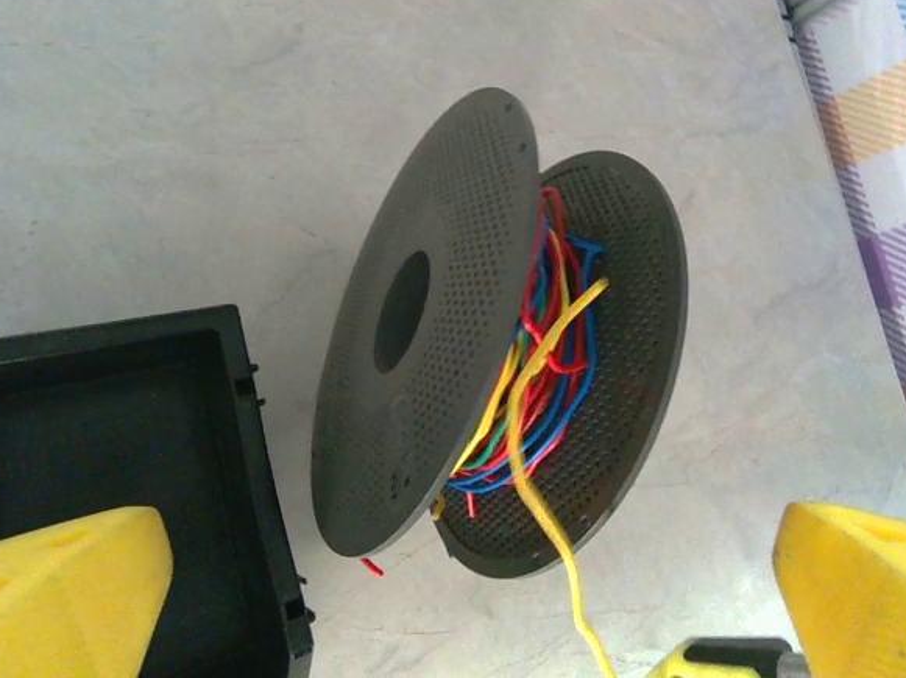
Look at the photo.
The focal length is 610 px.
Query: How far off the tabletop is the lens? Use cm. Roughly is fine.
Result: 34 cm
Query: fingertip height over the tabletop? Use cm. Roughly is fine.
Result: 25 cm
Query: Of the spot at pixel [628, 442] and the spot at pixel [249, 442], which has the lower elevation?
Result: The spot at pixel [249, 442]
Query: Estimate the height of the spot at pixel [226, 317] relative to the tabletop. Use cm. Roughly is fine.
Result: 8 cm
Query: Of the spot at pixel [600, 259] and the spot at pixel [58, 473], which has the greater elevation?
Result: The spot at pixel [600, 259]
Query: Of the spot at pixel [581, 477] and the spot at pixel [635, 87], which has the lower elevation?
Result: The spot at pixel [635, 87]
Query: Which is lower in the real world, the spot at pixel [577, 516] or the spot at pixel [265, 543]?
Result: The spot at pixel [265, 543]
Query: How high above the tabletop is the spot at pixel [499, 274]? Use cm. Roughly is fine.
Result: 19 cm
